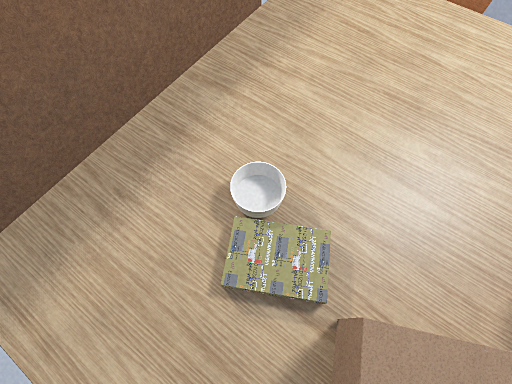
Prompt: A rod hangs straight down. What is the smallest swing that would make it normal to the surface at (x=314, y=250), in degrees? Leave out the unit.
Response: 0

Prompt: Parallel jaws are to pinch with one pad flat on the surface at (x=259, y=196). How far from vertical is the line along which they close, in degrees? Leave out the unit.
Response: 0

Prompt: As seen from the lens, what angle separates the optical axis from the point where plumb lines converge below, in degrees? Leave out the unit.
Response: 25

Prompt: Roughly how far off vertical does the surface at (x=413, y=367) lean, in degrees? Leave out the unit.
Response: 90

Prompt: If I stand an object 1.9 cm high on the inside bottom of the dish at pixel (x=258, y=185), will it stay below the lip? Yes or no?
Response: yes

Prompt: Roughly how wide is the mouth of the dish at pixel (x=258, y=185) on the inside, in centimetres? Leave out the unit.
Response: 8.6

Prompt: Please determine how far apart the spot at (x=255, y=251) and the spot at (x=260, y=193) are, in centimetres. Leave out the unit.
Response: 10.7

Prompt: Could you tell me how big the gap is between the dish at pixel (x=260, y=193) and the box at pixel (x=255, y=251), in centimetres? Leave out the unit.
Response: 0.7

